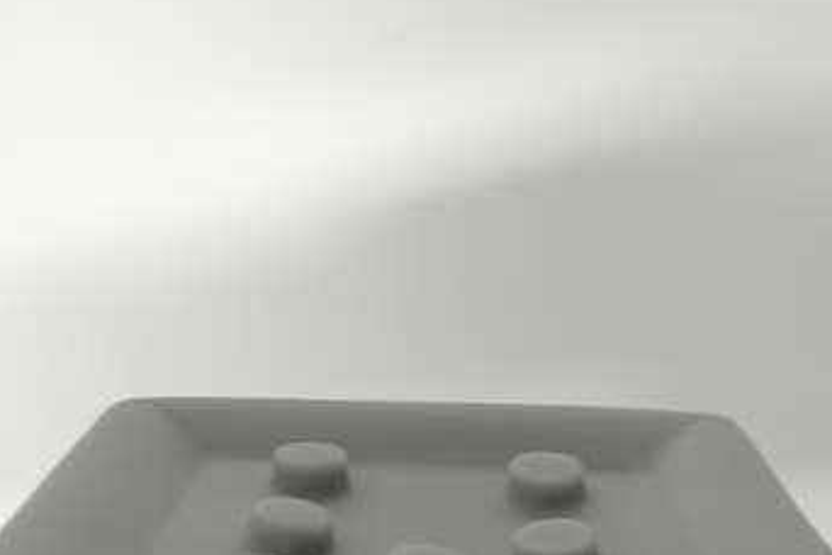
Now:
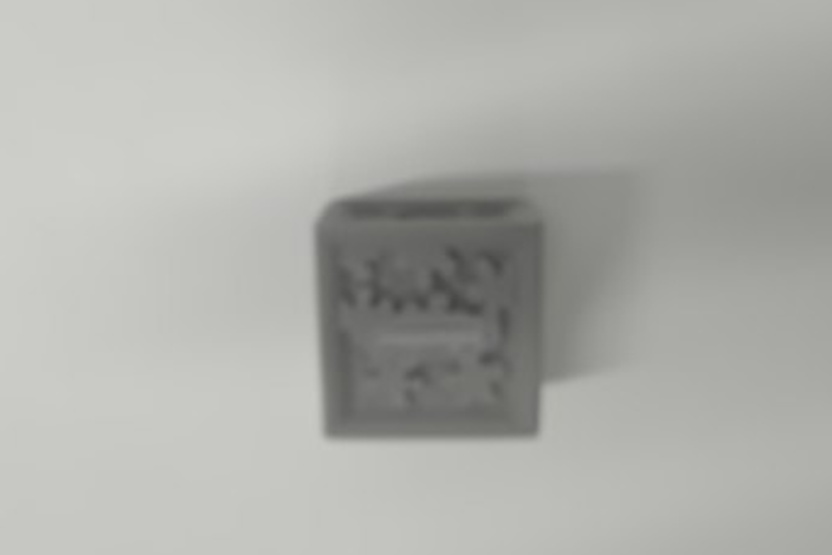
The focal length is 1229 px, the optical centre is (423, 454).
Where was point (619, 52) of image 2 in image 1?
[754, 11]
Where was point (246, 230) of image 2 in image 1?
[139, 301]
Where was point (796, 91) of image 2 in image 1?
out of view
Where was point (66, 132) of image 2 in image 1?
out of view
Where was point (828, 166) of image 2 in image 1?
out of view
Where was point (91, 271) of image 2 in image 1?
out of view
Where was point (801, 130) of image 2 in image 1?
out of view
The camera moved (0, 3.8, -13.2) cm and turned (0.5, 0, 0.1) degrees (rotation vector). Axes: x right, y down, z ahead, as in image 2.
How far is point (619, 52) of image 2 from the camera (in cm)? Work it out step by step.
Match in image 1: (754, 11)
Lens distortion: small
Without the rotation = (754, 11) rotated by (-0.5, 0, -0.1) degrees = (752, 23)
Shift in x = 752 - 619 = 133 px
Pixels from centre = 752 - 423 = 329 px
Depth = (focal length * move right - pixels from centre * move ahead) / shift = (1229 * 0 - 329 * (-13.2)) / 133 = (0 - (-4342.8)) / 133 = 4342.8 / 133 = 32.7 cm
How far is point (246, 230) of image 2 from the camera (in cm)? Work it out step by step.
Match in image 1: (139, 301)
Lens distortion: small
Without the rotation = (139, 301) rotated by (-0.5, 0, -0.1) degrees = (139, 312)
Shift in x = 139 - 246 = -107 px
Pixels from centre = 139 - 423 = -284 px
Depth = (focal length * move right - pixels from centre * move ahead) / shift = (1229 * 0 - (-284) * (-13.2)) / (-107) = (0 - 3748.8) / (-107) = -3748.8 / (-107) = 35.0 cm
